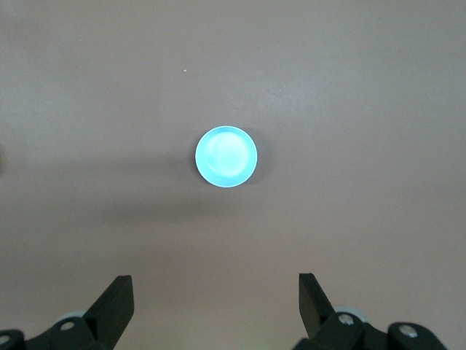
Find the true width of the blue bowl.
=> 4.9 inches.
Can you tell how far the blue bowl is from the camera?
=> 23.1 inches.
